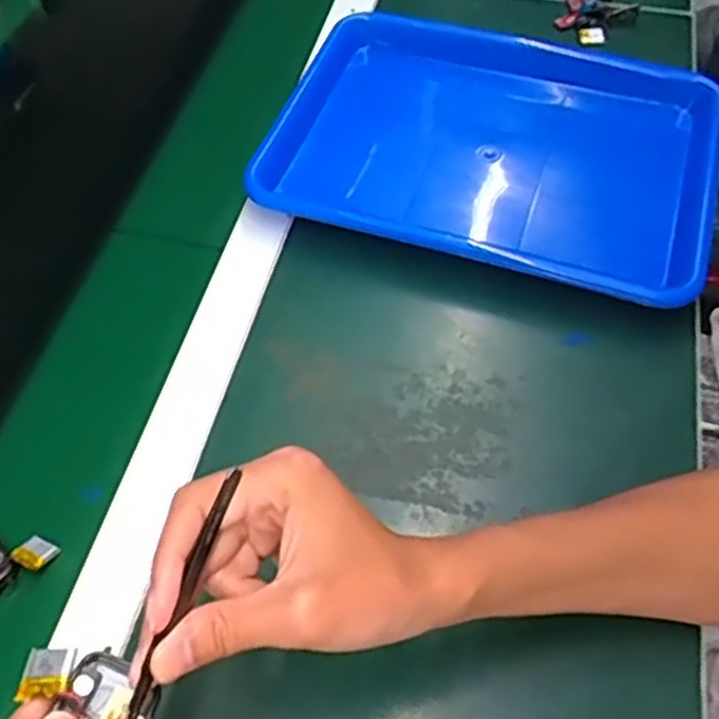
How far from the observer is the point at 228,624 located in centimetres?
32.3

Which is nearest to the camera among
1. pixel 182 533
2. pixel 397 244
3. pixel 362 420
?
pixel 182 533

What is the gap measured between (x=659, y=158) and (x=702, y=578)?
36.7 centimetres

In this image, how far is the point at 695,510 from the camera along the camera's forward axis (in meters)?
0.408

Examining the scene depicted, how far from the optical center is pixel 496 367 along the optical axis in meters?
0.532

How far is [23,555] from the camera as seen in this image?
45.3cm

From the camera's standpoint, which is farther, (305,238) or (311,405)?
(305,238)

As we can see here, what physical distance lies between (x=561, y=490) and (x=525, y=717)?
0.128 metres

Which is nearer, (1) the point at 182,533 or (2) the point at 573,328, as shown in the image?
(1) the point at 182,533

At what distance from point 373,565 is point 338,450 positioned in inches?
6.73

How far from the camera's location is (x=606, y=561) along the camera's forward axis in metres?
0.380

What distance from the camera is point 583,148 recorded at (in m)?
0.644

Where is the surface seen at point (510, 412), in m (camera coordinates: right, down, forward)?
(0.095, 0.033, 0.512)

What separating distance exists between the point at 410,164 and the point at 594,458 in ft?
0.892

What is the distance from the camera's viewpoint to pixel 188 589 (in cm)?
31.9

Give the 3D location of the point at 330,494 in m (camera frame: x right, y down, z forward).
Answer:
(-0.012, 0.057, 0.341)

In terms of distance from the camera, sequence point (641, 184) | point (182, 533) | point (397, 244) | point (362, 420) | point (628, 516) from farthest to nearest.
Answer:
point (641, 184)
point (397, 244)
point (362, 420)
point (628, 516)
point (182, 533)

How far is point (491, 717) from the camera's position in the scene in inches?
16.46

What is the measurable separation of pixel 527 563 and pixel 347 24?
1.674 ft

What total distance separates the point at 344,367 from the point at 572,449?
0.500 ft

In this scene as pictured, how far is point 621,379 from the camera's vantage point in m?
0.521

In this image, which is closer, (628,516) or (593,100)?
(628,516)

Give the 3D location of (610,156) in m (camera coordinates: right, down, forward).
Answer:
(0.202, -0.163, 0.643)
